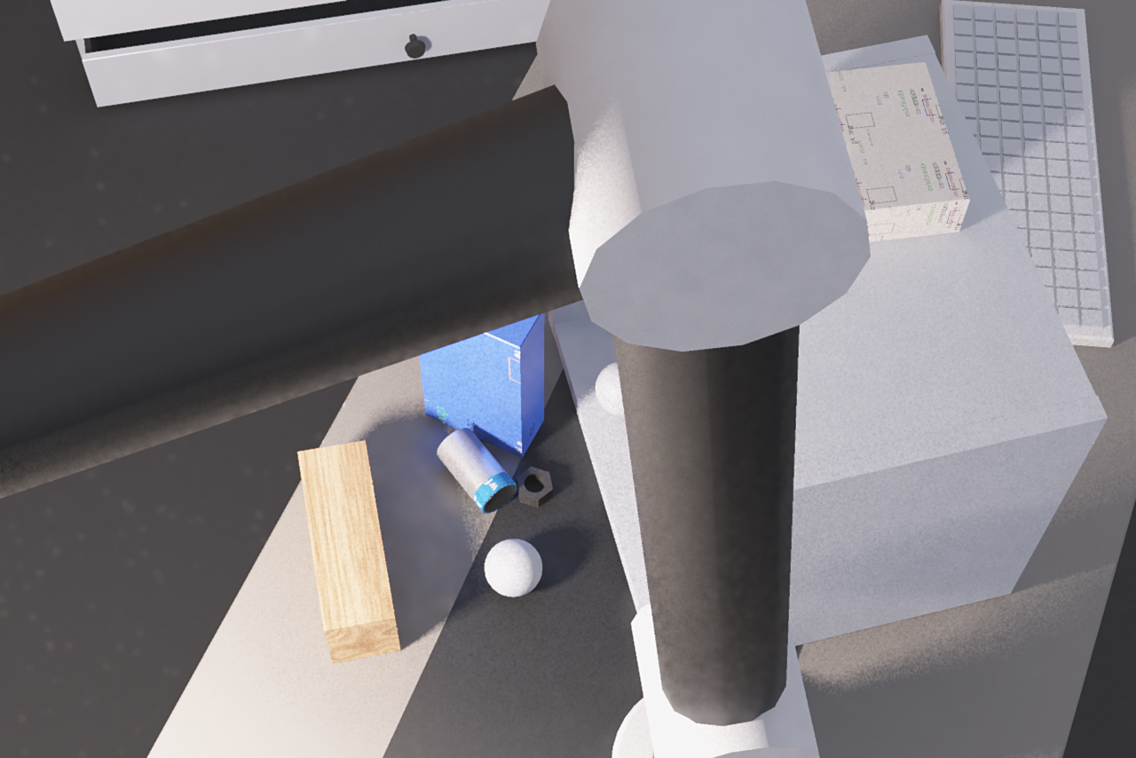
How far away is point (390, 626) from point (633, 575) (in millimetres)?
186

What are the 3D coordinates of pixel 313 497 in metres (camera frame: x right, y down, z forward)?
(-0.187, 0.087, 1.318)

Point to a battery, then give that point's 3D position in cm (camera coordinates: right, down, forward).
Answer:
(477,470), at (-6.9, 7.0, 136.2)

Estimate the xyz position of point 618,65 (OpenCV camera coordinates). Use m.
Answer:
(0.017, -0.105, 0.602)

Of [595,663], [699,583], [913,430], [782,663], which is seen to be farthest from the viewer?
[595,663]

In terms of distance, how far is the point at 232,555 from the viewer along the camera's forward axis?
6.719 feet

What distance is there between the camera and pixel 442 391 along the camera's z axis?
1.376m

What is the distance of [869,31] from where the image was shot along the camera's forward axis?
1.637m

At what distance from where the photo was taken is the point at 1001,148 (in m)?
1.552

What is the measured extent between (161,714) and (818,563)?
996 millimetres

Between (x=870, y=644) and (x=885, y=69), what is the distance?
1.389 ft

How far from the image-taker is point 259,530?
6.773ft

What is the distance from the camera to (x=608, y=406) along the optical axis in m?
1.383

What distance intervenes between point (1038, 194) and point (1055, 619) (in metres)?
0.383

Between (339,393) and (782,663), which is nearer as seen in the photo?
(782,663)

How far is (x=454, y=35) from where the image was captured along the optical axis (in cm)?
238.5

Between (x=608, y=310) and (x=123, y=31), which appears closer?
(x=608, y=310)

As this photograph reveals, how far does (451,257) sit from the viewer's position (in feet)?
2.057

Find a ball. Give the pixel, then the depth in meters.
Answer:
[513, 567], 1.312 meters
